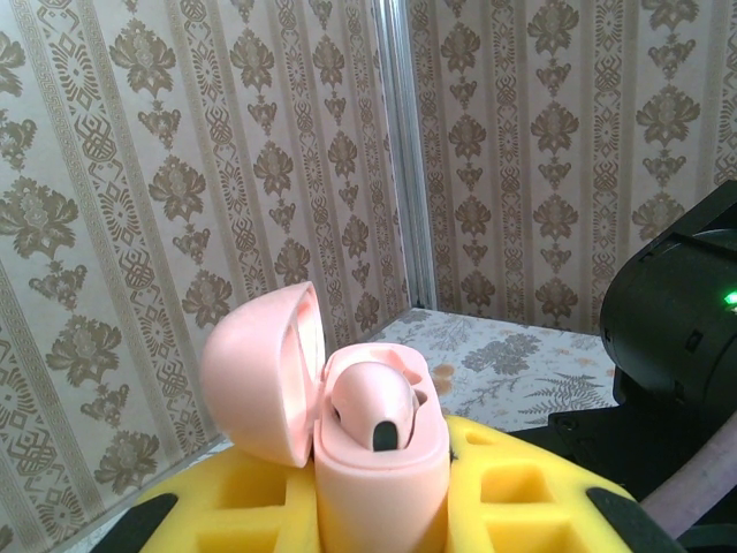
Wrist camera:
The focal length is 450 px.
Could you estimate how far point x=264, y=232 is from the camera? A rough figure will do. 24 inches
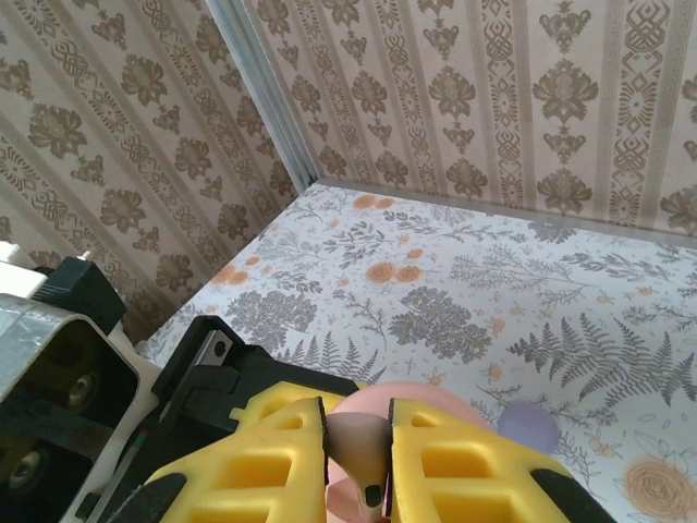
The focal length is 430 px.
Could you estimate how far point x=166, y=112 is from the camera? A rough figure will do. 26 inches
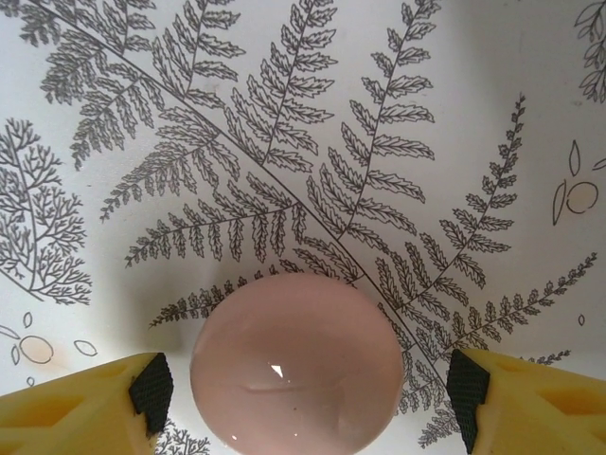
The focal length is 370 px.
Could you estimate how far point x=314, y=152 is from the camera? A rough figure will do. 3 inches
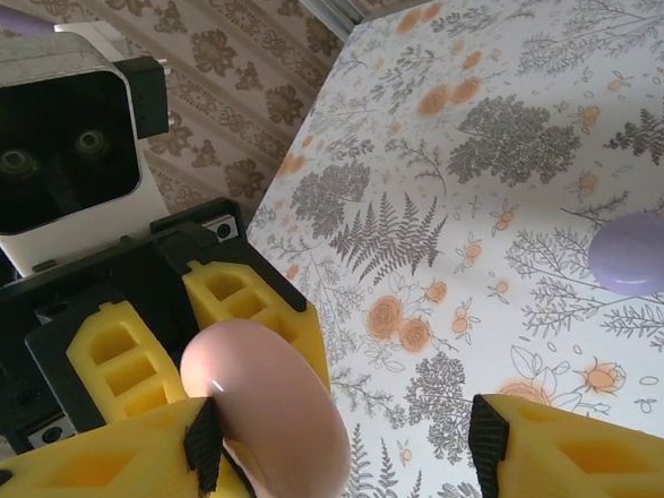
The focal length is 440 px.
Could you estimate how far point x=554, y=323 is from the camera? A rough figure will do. 11 inches
